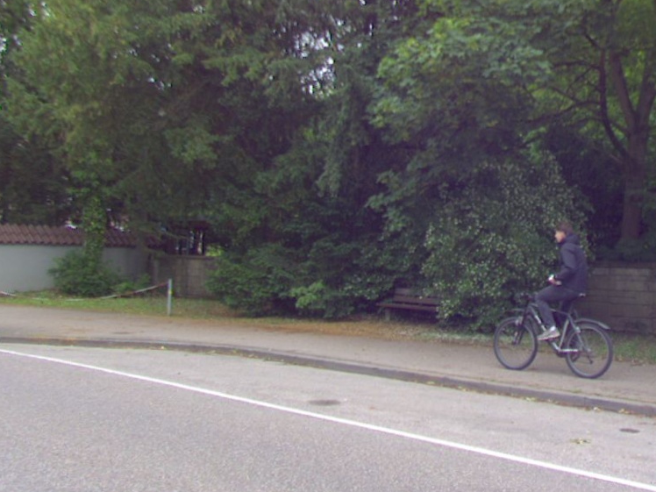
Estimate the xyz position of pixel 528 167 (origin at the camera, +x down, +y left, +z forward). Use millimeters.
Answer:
(-1540, -4097, 17479)

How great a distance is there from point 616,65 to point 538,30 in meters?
5.57

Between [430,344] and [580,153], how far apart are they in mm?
5367

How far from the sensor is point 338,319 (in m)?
17.9

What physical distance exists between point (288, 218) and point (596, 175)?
711cm

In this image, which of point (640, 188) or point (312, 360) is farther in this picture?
point (640, 188)

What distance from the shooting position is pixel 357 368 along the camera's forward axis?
456 inches

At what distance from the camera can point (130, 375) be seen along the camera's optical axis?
11.0 metres

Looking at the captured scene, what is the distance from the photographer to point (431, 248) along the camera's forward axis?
47.9 feet

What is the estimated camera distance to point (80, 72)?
16869 millimetres

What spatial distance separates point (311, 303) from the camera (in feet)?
58.0

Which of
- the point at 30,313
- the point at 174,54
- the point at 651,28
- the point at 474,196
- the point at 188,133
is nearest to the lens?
the point at 651,28

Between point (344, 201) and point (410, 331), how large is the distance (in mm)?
3487

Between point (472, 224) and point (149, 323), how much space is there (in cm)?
691

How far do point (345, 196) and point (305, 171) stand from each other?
173 cm

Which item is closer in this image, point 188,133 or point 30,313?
point 188,133

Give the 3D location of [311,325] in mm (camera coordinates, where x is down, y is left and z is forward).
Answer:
(1531, 269, 17694)

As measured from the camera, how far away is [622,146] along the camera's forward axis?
15606mm

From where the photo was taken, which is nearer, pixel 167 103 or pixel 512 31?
pixel 512 31

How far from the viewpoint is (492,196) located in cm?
1596

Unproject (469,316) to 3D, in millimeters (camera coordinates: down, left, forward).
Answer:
(1199, -2486, 15138)

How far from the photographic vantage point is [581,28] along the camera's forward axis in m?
11.2

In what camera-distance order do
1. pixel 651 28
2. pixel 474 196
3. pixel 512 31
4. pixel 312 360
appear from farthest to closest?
pixel 474 196 > pixel 651 28 > pixel 312 360 > pixel 512 31
